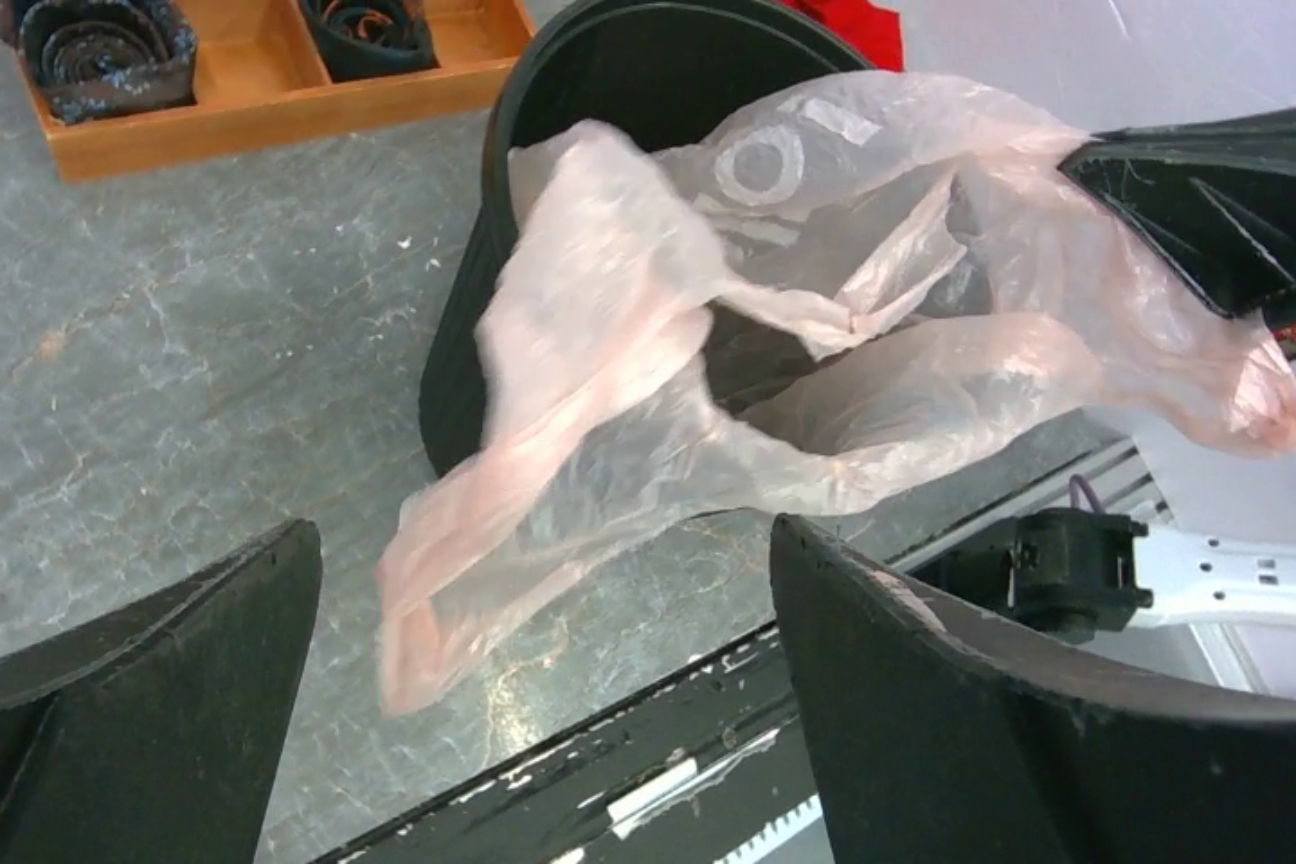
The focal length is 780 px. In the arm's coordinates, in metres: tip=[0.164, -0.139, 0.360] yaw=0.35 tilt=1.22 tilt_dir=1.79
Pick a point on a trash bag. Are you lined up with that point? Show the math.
Trash bag: pixel (872, 216)
Spot straight below the gripper: (437, 589)
Error right in the picture ≈ 0.168 m
Error up in the picture ≈ 0.152 m
Picture right, in the arm's axes = (cos(yaw), sin(yaw)) = (cos(0.35), sin(0.35)) = (0.939, 0.343)
Picture up, in the arm's axes = (-sin(yaw), cos(yaw)) = (-0.343, 0.939)
Move = error right × picture right + error up × picture up = 0.168 × (0.939, 0.343) + 0.152 × (-0.343, 0.939) = (0.106, 0.200) m
New position = tip + move = (0.164, -0.139) + (0.106, 0.200) = (0.270, 0.061) m
Distance to move = √(0.106² + 0.200²) = 0.226 m
Lined up (within 0.02 m)? 0.226 ≥ 0.02, so no
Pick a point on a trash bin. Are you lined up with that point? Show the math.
Trash bin: pixel (648, 67)
Spot straight below the gripper: (437, 589)
Error right in the picture ≈ 0.097 m
Error up in the picture ≈ 0.249 m
Picture right, in the arm's axes = (cos(yaw), sin(yaw)) = (cos(0.35), sin(0.35)) = (0.939, 0.343)
Picture up, in the arm's axes = (-sin(yaw), cos(yaw)) = (-0.343, 0.939)
Move = error right × picture right + error up × picture up = 0.097 × (0.939, 0.343) + 0.249 × (-0.343, 0.939) = (0.006, 0.267) m
New position = tip + move = (0.164, -0.139) + (0.006, 0.267) = (0.170, 0.128) m
Distance to move = √(0.006² + 0.267²) = 0.267 m
Lined up (within 0.02 m)? 0.267 ≥ 0.02, so no
